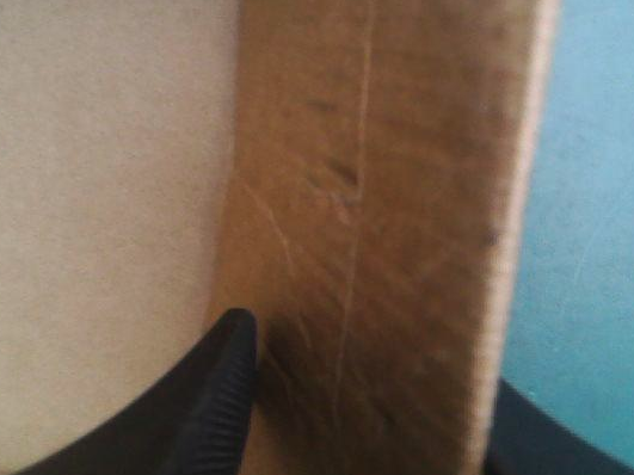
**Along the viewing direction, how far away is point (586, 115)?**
6.6 inches

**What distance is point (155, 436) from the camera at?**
3.0 inches

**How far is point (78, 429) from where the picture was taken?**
7.7 inches

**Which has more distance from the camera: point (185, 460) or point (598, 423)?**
point (598, 423)

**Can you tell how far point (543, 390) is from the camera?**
7.5 inches

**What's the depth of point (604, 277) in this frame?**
7.1 inches

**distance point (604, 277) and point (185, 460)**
5.9 inches

